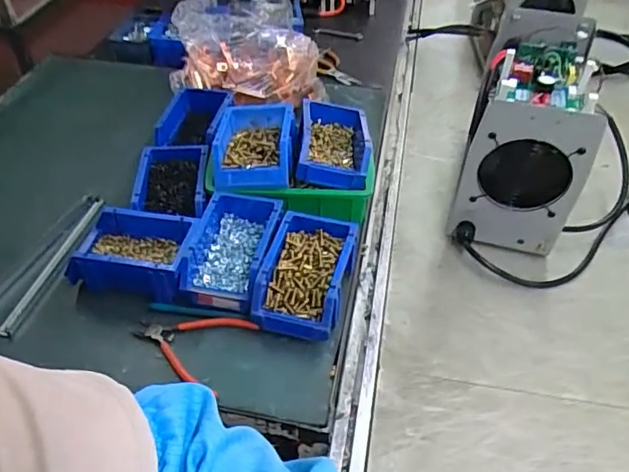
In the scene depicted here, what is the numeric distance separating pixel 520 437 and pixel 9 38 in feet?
7.02

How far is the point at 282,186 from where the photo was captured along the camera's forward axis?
760mm

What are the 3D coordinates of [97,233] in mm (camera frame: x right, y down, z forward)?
(-308, -3, 742)

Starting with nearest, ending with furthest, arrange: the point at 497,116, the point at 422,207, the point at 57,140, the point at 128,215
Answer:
the point at 497,116, the point at 128,215, the point at 422,207, the point at 57,140

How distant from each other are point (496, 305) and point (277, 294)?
307 millimetres

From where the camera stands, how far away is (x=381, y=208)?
2.891ft

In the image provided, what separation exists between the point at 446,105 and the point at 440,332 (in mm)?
615

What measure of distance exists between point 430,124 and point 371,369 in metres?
0.59

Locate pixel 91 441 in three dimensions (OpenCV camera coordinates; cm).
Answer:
(-10.9, 10.0, 24.8)

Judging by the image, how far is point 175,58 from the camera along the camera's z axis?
1140mm

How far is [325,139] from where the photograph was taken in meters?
0.84

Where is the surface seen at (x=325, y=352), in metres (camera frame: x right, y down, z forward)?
(0.013, 0.144, 0.639)

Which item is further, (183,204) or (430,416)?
(183,204)

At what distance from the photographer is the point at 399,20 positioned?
1.38 m

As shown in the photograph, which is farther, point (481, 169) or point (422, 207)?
point (422, 207)

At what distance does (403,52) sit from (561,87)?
61.2cm

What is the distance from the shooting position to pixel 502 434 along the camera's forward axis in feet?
1.92

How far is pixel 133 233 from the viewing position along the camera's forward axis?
0.73 meters

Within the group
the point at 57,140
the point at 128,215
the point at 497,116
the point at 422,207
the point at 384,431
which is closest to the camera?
the point at 384,431

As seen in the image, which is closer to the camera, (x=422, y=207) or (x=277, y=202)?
(x=277, y=202)

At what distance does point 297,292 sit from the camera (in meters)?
0.65

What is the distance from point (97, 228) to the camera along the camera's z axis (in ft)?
2.44

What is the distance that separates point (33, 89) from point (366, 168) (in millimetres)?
817
